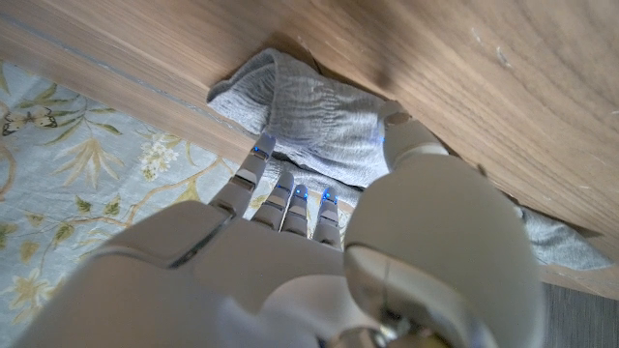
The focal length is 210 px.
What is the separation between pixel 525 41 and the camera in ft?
0.297

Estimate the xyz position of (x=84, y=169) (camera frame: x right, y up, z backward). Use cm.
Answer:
(-47.9, 2.3, -45.1)

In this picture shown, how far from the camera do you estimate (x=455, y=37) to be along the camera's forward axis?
9.9 cm

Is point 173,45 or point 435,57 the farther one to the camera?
point 173,45

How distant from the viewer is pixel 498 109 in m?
0.127

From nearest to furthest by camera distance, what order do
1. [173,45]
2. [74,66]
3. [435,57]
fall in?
[435,57] → [173,45] → [74,66]

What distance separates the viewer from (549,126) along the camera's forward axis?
12.6 cm

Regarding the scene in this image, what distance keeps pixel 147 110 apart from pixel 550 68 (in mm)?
509

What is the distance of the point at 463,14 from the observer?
89 mm

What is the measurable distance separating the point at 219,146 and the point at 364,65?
0.394 metres

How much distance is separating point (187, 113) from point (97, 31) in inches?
5.28

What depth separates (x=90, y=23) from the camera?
192 mm

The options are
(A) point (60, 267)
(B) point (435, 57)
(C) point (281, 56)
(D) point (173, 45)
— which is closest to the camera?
(B) point (435, 57)

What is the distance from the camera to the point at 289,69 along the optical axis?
136 millimetres

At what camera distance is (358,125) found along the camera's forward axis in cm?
15.2

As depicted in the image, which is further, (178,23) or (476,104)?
(178,23)

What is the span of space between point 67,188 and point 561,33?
698 mm

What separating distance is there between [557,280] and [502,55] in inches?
29.26

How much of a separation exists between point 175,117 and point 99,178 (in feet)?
0.832

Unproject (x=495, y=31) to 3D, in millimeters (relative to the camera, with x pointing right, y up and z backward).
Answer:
(77, 59, -91)

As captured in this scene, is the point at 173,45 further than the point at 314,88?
Yes

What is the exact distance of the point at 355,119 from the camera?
0.148 meters

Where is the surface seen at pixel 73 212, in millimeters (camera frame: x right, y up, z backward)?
(-487, -58, -438)
